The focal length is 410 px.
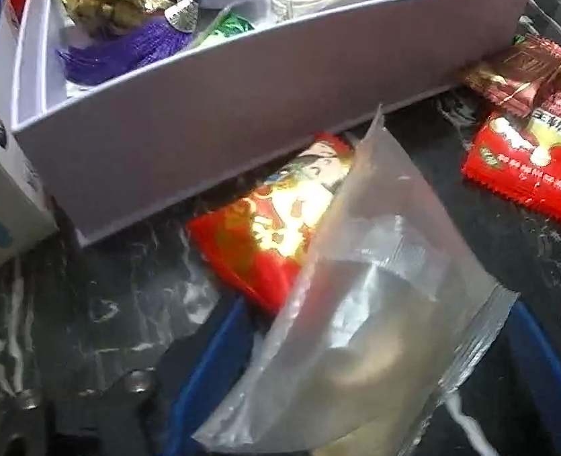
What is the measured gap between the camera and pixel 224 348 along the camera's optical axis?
95 millimetres

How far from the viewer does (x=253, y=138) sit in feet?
0.481

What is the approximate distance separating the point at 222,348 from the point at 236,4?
0.177 meters

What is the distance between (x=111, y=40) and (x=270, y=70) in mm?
126

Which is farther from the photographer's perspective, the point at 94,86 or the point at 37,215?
the point at 94,86

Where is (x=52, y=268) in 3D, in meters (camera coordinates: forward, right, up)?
(0.142, -0.089, -0.017)

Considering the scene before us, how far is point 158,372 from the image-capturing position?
0.276 feet

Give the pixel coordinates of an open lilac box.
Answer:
[272,69]

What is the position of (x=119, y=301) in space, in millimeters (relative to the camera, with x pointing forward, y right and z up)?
(135, -57, -26)

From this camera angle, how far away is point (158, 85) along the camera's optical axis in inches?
4.37

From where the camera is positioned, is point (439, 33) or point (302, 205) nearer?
point (302, 205)

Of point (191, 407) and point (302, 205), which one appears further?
point (302, 205)

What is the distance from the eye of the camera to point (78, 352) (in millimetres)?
126

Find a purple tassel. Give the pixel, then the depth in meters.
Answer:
[123,56], 0.185 meters

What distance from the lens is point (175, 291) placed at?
13.6 centimetres

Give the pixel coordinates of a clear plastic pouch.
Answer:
[372,310]

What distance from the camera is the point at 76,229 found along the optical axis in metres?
0.149

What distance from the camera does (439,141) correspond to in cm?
16.3

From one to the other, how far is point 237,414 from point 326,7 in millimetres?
201

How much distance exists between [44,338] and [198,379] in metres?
0.084
